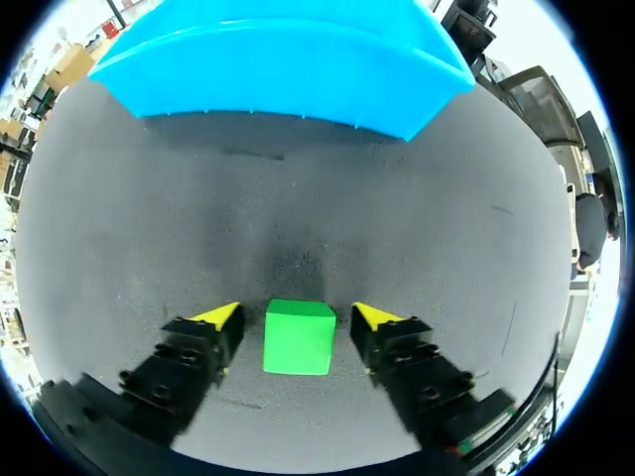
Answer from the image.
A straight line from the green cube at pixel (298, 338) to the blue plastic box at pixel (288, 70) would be 121 mm long.
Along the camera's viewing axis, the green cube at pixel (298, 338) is 76 mm out.
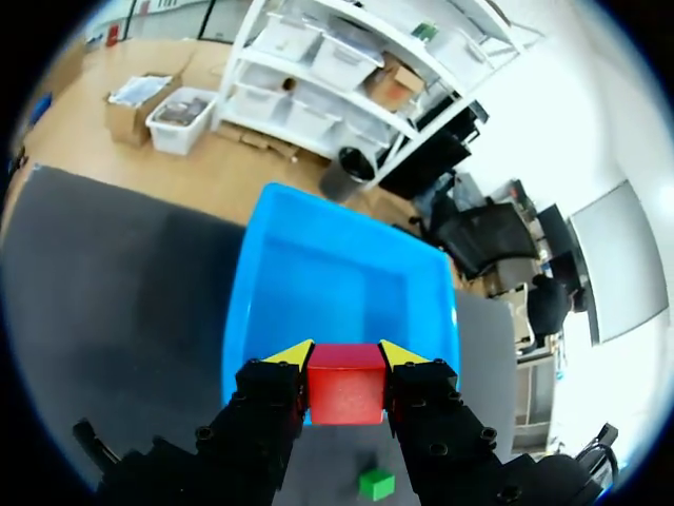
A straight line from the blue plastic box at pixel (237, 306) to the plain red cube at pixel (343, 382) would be 75 mm long.
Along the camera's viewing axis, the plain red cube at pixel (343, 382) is 86 mm out.
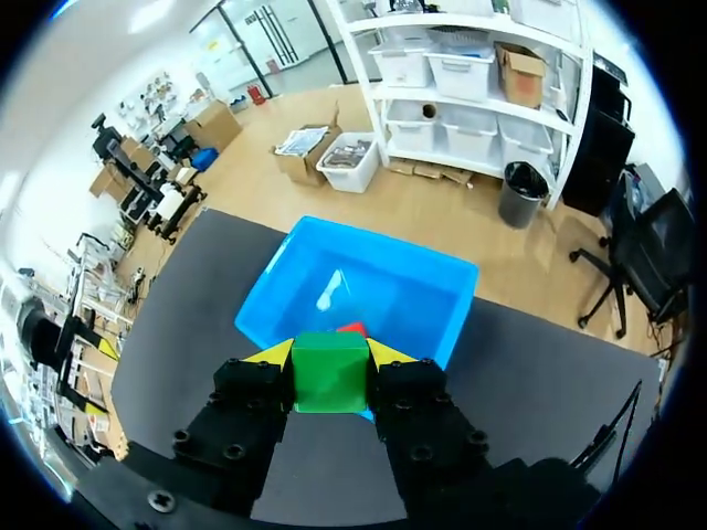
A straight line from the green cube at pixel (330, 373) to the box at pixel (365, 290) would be 204 mm long.
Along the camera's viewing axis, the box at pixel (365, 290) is 295 mm out.
